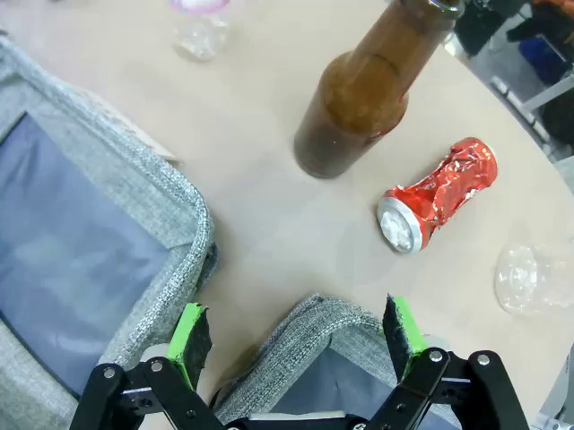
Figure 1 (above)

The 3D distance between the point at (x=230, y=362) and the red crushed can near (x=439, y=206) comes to 21.5 cm.
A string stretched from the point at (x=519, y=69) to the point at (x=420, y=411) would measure 209.7 cm.
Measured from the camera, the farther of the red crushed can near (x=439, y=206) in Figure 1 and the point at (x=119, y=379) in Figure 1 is the red crushed can near (x=439, y=206) in Figure 1.
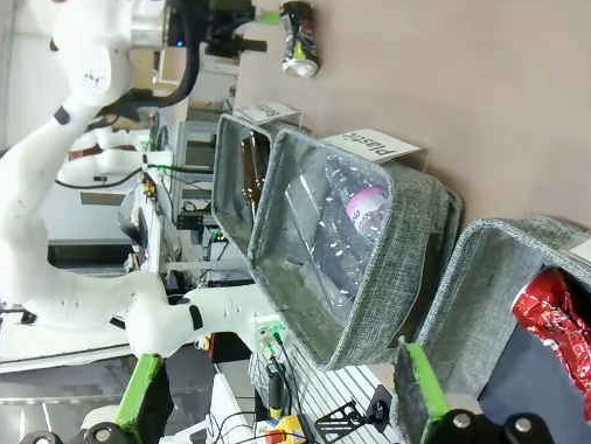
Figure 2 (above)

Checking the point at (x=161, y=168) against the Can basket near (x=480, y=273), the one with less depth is the Can basket near (x=480, y=273).
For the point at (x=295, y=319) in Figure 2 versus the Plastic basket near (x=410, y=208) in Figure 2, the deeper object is the point at (x=295, y=319) in Figure 2.
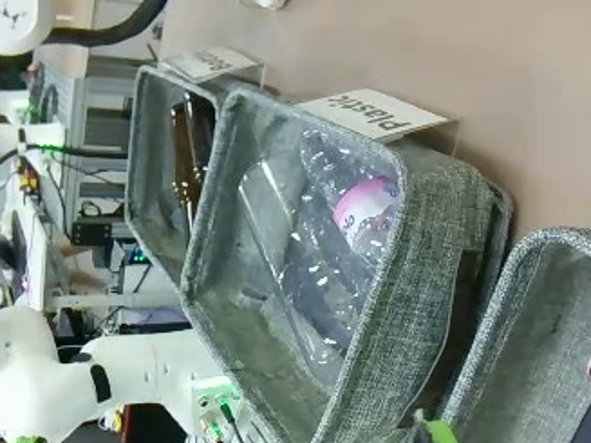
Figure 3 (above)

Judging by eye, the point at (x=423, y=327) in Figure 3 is 40.3 cm from the camera.
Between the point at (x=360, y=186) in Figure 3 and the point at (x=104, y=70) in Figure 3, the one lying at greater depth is the point at (x=104, y=70) in Figure 3.
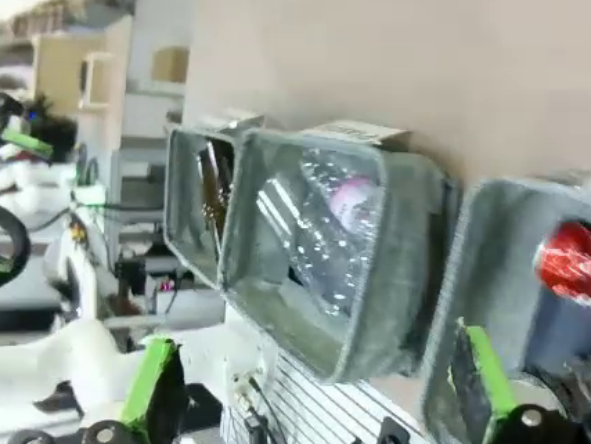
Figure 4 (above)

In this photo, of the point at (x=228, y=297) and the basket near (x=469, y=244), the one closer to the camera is the basket near (x=469, y=244).
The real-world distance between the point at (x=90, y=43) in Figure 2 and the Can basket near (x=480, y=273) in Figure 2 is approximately 58.8 cm.
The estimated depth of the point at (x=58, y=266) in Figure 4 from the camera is 288.3 cm.
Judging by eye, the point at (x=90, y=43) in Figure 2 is 53.9 cm from the camera.
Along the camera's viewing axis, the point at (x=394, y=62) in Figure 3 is 52.7 cm out.
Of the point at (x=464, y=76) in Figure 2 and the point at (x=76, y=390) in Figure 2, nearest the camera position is the point at (x=464, y=76) in Figure 2.
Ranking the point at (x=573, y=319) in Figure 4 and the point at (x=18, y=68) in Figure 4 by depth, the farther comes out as the point at (x=18, y=68) in Figure 4.
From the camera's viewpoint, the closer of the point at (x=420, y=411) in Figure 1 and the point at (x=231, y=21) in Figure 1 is the point at (x=420, y=411) in Figure 1.
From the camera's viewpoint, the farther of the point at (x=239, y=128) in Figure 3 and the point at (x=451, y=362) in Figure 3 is the point at (x=239, y=128) in Figure 3.
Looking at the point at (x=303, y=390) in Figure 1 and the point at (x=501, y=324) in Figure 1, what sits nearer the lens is the point at (x=303, y=390) in Figure 1.
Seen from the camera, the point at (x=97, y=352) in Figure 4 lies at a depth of 83.9 cm.
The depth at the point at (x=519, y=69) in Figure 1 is 140.6 cm.
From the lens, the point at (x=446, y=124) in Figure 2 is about 42.8 cm away.
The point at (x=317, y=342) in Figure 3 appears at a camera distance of 57.8 cm.
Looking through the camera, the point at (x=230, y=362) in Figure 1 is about 24.7 cm away.
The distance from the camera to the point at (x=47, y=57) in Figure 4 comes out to 220.6 cm.
